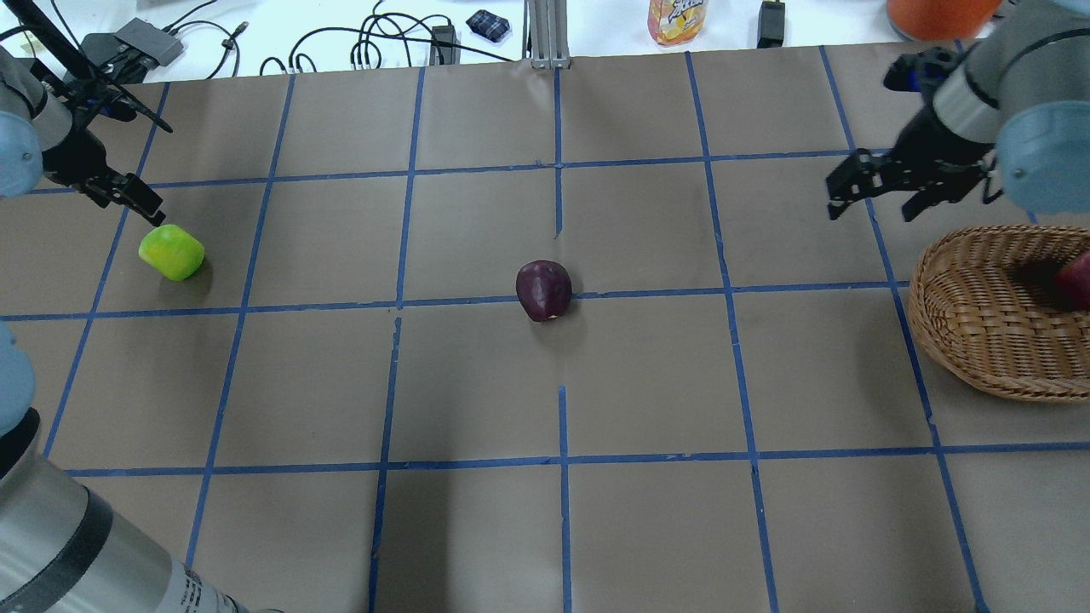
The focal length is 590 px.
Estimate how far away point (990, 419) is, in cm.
77.8
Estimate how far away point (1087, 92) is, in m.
0.389
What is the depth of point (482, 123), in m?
1.032
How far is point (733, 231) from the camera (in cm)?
91.4
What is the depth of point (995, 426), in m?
0.774
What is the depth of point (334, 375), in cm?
85.7
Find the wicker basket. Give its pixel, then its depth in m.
(984, 324), 0.809 m
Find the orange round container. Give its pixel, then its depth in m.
(914, 20), 1.113 m
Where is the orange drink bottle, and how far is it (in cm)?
(668, 22), 114.1 cm
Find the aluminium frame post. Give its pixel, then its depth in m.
(549, 47), 1.023 m
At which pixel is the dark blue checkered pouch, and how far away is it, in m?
(485, 24), 1.208 m
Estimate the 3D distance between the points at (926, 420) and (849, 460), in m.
0.121
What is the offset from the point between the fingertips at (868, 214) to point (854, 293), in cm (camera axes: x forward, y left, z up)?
15.8, -6.6, -9.0
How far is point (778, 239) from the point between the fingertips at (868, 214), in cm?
20.3
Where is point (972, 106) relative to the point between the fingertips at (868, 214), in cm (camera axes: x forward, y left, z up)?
-19.9, 1.8, 6.1
